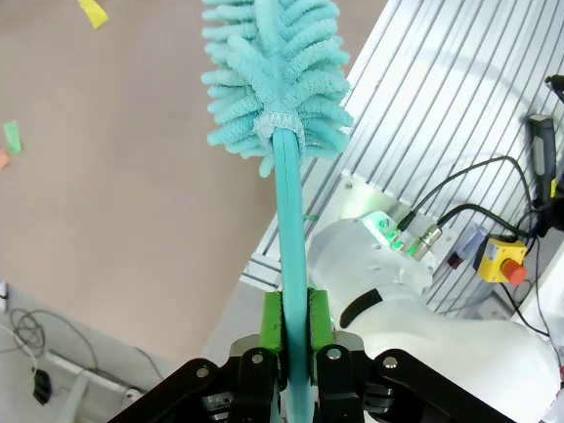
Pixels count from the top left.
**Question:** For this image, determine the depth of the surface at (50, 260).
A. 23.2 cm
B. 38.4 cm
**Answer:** B

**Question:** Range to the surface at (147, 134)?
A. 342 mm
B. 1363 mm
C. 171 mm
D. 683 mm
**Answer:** A

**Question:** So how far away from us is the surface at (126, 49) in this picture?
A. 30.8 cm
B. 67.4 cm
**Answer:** A

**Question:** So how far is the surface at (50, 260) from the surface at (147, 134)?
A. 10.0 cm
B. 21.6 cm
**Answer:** B

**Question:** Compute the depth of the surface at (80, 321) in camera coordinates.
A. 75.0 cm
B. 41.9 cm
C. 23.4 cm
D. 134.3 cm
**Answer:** B

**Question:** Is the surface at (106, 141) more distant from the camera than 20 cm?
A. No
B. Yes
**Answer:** B

